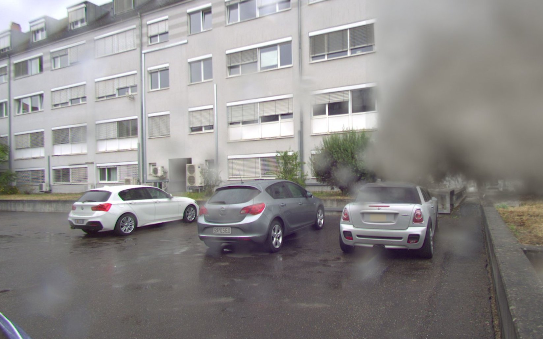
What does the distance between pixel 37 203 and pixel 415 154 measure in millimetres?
20018

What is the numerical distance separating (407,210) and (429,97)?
434 inches

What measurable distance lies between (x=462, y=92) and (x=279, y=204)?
11676 mm

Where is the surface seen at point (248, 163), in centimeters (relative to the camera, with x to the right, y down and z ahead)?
(-132, -36, 1902)

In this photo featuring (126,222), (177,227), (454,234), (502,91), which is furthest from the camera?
(502,91)

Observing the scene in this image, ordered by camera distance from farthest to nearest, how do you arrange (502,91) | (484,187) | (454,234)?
(502,91) → (484,187) → (454,234)

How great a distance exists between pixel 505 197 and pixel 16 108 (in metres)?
36.0

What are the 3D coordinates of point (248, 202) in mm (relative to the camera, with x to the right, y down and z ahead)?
(-456, 647, 6503)

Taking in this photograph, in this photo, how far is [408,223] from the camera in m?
5.66

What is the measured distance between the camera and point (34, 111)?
3125cm

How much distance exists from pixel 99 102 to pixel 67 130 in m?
4.16

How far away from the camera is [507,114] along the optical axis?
44.2ft

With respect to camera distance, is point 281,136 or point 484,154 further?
point 281,136

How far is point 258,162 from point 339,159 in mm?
7802

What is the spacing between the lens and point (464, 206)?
9253mm

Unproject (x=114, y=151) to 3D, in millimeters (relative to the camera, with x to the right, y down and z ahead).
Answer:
(-11282, -1260, 23930)

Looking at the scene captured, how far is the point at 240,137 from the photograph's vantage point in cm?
1935

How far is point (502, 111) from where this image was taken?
533 inches

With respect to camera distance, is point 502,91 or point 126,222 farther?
point 502,91

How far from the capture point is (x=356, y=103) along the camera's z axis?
21570 millimetres

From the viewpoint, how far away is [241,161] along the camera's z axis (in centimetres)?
1921

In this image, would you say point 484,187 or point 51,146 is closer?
point 484,187

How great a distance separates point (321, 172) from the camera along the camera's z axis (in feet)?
42.7
